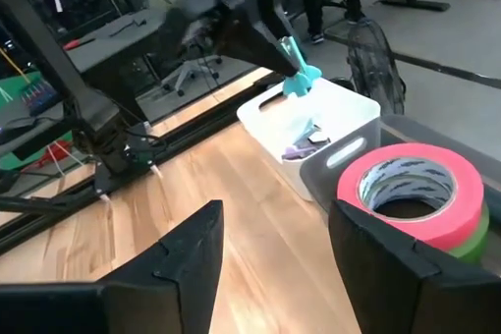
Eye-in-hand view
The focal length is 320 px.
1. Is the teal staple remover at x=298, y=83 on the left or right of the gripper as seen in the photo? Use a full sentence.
To center on the teal staple remover at x=298, y=83, the arm must translate right.
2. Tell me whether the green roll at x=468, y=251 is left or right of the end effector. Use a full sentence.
With respect to the fingers, the green roll at x=468, y=251 is located on the right.
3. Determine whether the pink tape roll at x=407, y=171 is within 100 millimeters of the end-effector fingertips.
No.
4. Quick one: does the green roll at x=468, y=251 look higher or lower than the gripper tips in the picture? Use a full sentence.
The green roll at x=468, y=251 is lower in the picture.
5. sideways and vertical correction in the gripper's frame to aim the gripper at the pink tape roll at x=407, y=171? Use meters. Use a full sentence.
The in-plane displacement from the gripper axis to the pink tape roll at x=407, y=171 amounts to 0.148 meters to the right and 0.070 meters down.
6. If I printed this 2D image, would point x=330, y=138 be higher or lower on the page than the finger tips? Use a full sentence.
Point x=330, y=138 is higher in the 2D image.
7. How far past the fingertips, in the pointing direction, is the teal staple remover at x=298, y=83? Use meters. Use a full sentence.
The gripper's remaining advance to be level with the teal staple remover at x=298, y=83 is 0.214 meters.
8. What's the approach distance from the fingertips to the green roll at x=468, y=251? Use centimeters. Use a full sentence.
Along where the gripper points, the separation between its tips and the green roll at x=468, y=251 is 11.3 centimeters.
